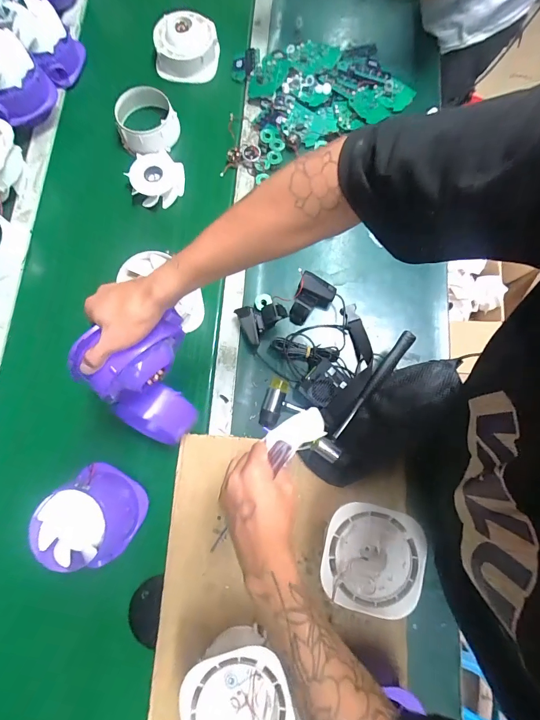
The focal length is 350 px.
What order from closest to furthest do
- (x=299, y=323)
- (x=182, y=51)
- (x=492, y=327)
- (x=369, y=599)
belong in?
(x=369, y=599) < (x=299, y=323) < (x=182, y=51) < (x=492, y=327)

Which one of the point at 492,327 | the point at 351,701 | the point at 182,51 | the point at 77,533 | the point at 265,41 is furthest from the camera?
the point at 492,327

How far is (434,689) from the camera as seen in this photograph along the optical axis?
0.538 meters

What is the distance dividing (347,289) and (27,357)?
2.628 feet

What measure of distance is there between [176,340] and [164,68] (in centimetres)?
72.2

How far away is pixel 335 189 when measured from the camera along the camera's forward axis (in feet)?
0.941

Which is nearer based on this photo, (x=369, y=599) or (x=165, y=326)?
(x=165, y=326)

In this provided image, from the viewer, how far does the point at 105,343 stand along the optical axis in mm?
359

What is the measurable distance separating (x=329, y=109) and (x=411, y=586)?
2.931 ft

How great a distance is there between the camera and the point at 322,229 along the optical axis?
32.6 cm

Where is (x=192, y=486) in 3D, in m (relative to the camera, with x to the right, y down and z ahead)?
(-0.134, 0.219, 0.596)

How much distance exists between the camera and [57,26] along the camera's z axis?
72.5 cm

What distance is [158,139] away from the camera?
720 millimetres

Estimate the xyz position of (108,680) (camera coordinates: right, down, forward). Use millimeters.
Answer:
(-397, 787, 846)

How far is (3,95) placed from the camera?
652mm

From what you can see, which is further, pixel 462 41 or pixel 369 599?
pixel 462 41

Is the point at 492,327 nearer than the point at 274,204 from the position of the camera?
No

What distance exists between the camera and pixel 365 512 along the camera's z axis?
49.8 centimetres

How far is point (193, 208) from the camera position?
804 mm

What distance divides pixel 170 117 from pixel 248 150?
0.174 meters

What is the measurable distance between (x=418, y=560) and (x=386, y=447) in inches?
6.41

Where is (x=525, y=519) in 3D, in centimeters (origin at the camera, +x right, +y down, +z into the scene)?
(20.0, 12.5, 27.0)

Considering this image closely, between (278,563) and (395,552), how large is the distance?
271mm
